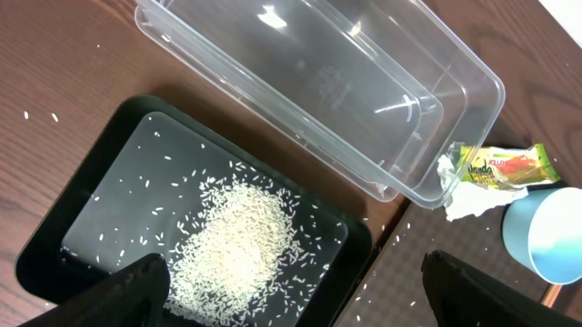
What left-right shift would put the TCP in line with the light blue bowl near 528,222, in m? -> 0.282 m right.
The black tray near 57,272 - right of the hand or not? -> no
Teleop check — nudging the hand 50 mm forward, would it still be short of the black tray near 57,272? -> yes
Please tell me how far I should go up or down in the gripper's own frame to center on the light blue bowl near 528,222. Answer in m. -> Move 0.144 m down.
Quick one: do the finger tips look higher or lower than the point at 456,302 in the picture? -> The finger tips are higher in the picture.
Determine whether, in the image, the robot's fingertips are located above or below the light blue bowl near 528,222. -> The robot's fingertips appear below the light blue bowl near 528,222 in the image.
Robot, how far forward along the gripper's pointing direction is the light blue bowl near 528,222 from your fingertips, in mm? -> 213 mm or so.
